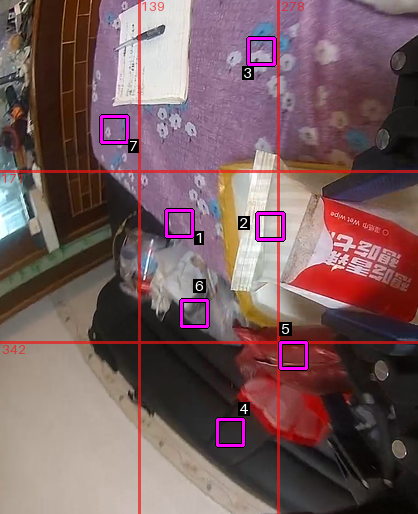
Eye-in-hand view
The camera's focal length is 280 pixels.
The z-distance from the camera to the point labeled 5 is 18.0cm.
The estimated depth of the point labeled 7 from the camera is 47.1cm.
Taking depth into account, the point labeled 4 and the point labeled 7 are 105.3cm apart.
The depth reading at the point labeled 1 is 41.7cm.
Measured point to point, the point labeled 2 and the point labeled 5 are 10.3cm apart.
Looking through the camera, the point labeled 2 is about 13.2cm away.
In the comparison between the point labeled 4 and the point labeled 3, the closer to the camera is the point labeled 3.
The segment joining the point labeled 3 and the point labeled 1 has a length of 27.1cm.
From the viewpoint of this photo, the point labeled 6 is 95.9cm away.
